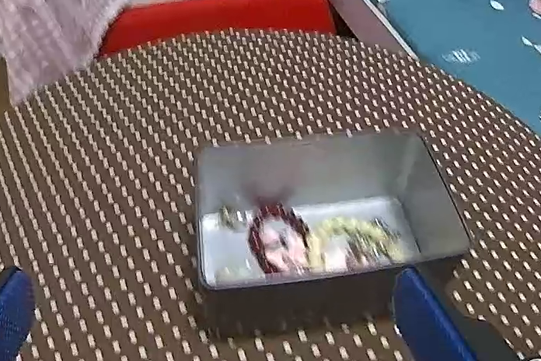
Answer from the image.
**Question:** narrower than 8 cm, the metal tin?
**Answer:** No.

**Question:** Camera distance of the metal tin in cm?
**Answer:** 31.3 cm.

